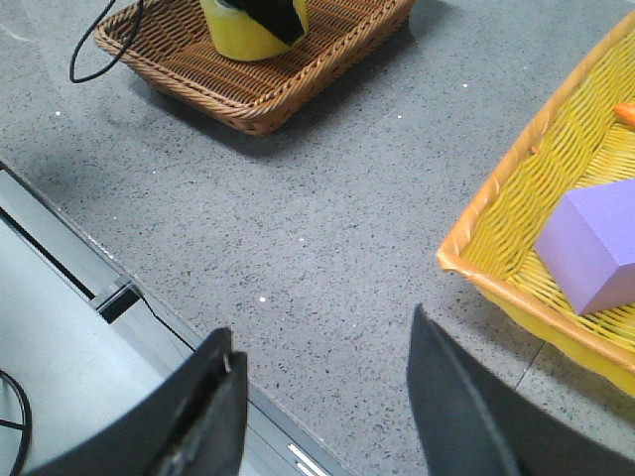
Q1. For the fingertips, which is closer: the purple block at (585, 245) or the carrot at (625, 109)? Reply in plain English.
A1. I'd say the purple block.

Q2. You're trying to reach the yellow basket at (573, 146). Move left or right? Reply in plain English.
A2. Right, judging by the image.

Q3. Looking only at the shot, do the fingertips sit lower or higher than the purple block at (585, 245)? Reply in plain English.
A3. The fingertips are lower in the shot.

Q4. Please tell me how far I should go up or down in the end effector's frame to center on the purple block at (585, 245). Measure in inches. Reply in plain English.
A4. It's 1.9 inches down.

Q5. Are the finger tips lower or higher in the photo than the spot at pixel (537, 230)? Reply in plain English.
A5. The finger tips are lower in the photo.

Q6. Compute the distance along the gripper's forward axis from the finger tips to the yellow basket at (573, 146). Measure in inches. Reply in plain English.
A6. About 12.4 inches, forward only.

